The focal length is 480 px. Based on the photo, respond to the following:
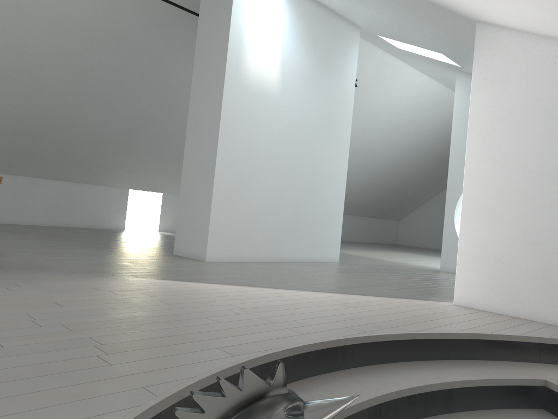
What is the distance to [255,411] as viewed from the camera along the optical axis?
78 cm

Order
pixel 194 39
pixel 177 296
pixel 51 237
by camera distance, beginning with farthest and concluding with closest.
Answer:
pixel 194 39 → pixel 51 237 → pixel 177 296

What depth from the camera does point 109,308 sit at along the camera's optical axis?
2.82m

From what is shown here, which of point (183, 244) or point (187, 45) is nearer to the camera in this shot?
point (183, 244)

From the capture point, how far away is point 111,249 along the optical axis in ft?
20.3

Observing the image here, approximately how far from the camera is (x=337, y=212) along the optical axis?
767 cm

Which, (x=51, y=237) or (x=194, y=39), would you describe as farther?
(x=194, y=39)

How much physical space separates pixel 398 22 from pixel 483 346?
14.3 ft

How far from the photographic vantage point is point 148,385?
169cm

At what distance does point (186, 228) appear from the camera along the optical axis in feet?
20.3

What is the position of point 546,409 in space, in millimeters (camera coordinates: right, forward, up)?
(1569, 2835, -1261)

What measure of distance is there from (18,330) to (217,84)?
4.35 m

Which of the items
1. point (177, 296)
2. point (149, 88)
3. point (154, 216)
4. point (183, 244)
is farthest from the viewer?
point (154, 216)

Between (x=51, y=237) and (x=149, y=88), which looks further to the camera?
(x=149, y=88)

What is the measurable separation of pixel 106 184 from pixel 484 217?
807 cm

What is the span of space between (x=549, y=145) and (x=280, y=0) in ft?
13.4

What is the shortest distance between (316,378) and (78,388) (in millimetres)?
1256

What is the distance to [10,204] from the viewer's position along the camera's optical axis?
8.94 meters

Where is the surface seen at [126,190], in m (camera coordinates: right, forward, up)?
(-3.35, 10.58, 0.11)

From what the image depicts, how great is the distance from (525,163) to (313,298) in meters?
2.10

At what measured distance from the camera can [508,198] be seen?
411 centimetres

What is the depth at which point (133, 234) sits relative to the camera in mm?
9526

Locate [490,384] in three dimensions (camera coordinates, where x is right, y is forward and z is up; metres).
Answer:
(1.21, 2.76, -1.09)
